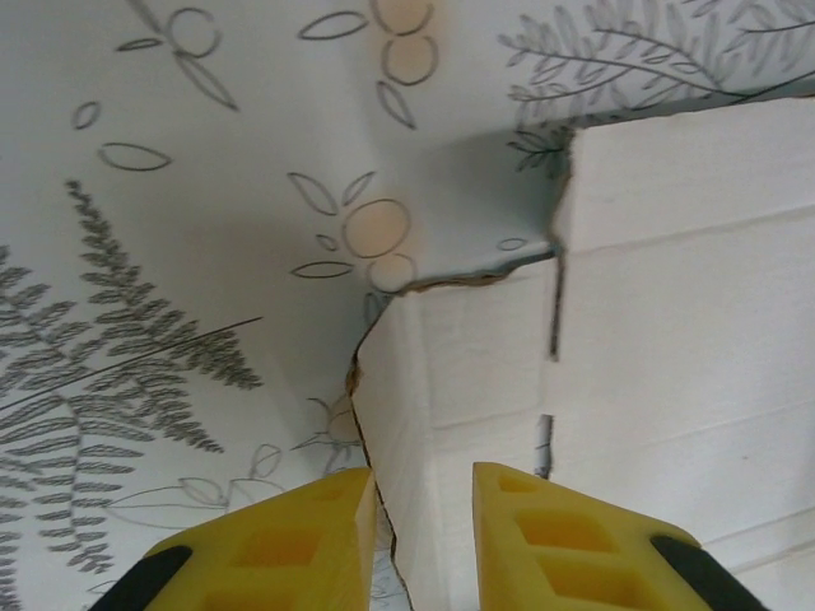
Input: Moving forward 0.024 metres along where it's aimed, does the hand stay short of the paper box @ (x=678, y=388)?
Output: yes
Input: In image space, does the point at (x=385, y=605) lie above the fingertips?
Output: no
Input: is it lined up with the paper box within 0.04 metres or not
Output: no
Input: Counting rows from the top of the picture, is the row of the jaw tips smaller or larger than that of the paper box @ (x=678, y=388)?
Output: larger
